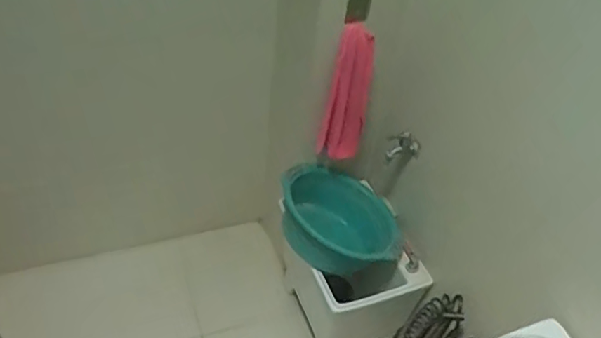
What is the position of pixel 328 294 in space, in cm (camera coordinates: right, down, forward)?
(7.5, 33.1, 140.4)

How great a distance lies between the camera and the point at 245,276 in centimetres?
190.4

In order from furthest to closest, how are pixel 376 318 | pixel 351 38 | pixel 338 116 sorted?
pixel 376 318 > pixel 338 116 > pixel 351 38

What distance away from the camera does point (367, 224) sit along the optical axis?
5.091ft

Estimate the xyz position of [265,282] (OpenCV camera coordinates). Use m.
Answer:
(-0.125, 0.401, 1.887)

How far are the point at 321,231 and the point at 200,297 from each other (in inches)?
21.95

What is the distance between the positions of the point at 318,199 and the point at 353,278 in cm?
25.7

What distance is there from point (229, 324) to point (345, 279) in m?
0.499

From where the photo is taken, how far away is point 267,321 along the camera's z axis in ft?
5.894

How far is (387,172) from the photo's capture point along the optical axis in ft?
5.290

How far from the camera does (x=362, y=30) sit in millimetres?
1292

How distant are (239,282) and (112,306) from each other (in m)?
0.426

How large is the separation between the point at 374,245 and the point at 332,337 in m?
0.382

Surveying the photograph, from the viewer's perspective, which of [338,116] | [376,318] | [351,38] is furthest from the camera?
[376,318]

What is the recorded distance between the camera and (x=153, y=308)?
1.800 m

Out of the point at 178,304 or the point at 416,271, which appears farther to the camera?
the point at 178,304

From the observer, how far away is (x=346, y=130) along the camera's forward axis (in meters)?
1.491

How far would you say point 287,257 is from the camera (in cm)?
193.9

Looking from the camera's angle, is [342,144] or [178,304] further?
[178,304]

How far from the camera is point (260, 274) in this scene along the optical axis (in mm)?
1899

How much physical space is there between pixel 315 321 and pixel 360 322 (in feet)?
0.490

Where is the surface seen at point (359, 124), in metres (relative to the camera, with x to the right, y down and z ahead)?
(0.169, -0.127, 1.518)

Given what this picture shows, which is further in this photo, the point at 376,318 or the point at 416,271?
the point at 376,318
